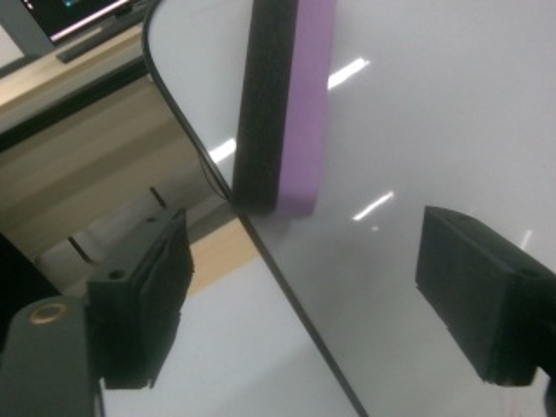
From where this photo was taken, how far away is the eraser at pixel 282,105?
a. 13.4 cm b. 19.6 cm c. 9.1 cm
a. 13.4 cm
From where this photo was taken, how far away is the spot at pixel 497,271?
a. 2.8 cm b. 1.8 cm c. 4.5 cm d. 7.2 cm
d. 7.2 cm
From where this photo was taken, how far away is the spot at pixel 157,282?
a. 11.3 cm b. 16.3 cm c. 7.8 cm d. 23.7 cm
c. 7.8 cm
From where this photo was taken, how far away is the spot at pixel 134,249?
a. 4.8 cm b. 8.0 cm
b. 8.0 cm
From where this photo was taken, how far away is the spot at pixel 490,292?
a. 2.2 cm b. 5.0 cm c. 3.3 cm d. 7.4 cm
d. 7.4 cm
